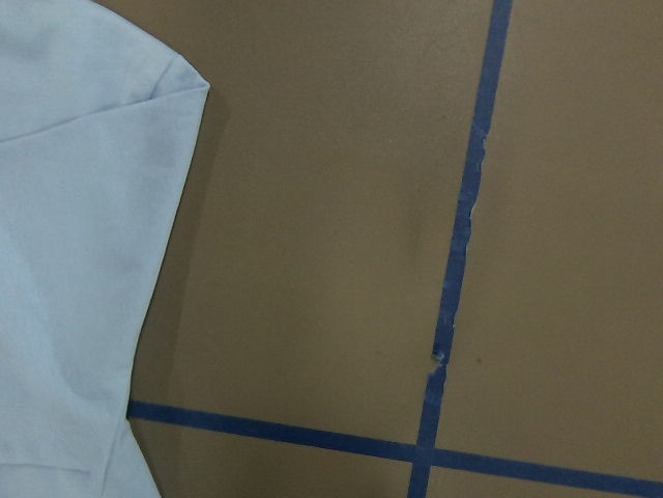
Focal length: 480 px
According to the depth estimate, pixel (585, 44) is 25.5 cm from the camera.
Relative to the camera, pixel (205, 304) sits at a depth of 26.1 cm.
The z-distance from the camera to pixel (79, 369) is 25.7 cm.
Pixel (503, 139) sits 25.7 cm from the camera.
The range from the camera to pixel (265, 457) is 26.3 cm.
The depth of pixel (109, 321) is 25.7 cm.
